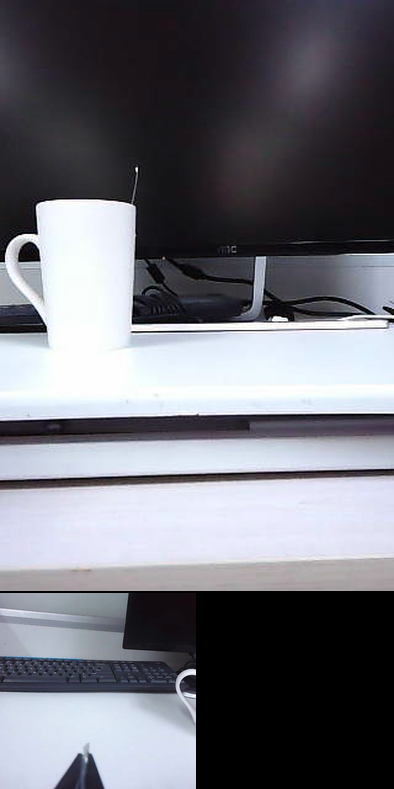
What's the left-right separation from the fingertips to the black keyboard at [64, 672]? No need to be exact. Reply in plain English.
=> Compared with the fingertips, the black keyboard at [64, 672] sits off to the side by 3 inches left.
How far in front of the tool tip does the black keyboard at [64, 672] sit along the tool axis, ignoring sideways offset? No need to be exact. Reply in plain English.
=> The approach-axis offset between the TCP and the black keyboard at [64, 672] is 13 inches.
